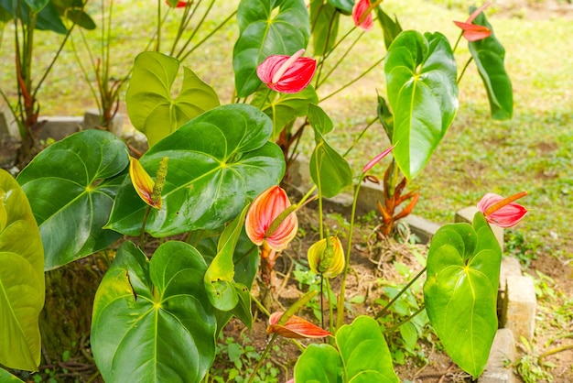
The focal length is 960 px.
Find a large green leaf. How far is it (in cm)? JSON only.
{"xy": [204, 173], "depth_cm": 144.5}
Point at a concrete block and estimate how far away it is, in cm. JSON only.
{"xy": [520, 307], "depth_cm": 191.7}
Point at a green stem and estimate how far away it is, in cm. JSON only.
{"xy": [347, 263], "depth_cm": 163.8}
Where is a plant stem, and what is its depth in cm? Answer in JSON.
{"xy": [399, 294], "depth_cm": 156.9}
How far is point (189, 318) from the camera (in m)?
1.395
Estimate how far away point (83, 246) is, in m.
1.454
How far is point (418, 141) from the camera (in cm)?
149.5
